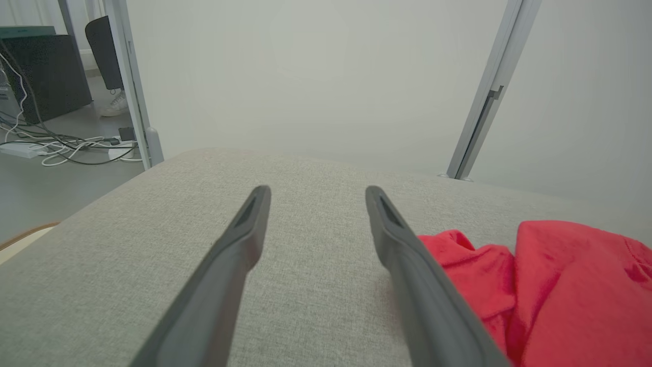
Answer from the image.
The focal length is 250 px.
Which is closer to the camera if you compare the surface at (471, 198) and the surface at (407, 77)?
the surface at (471, 198)

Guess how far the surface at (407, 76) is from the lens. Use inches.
around 25.6 in

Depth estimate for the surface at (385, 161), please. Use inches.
around 30.3 in

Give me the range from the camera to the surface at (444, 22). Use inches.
around 22.8 in

